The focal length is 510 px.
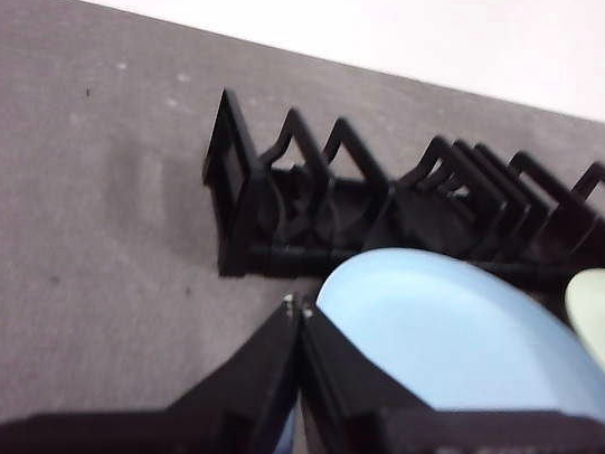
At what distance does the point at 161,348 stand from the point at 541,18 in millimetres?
884

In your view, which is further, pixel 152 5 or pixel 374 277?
pixel 152 5

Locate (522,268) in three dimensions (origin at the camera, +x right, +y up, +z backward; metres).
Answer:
(0.181, -0.034, -0.422)

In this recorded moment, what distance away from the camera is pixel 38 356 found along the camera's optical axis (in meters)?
0.247

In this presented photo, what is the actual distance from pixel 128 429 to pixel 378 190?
301 millimetres

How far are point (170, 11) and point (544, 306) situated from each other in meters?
0.605

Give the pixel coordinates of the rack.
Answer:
[300,205]

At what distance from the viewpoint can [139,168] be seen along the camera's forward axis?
1.311 ft

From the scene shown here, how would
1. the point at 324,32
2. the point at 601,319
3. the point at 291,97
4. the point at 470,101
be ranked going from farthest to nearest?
the point at 470,101 → the point at 324,32 → the point at 291,97 → the point at 601,319

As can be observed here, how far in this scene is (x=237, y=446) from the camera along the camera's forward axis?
0.065m

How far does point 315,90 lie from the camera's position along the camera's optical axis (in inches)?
26.76

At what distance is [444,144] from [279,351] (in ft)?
1.241

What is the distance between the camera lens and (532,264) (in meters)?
0.426

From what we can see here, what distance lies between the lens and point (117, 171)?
0.388 metres

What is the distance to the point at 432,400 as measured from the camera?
1.000 ft

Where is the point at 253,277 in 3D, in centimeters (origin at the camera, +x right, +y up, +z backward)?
(-3.3, -3.4, -34.2)

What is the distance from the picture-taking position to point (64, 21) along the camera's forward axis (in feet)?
1.931

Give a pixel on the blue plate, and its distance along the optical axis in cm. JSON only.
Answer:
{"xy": [457, 339], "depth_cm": 35.8}

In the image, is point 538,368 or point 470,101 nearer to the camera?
point 538,368
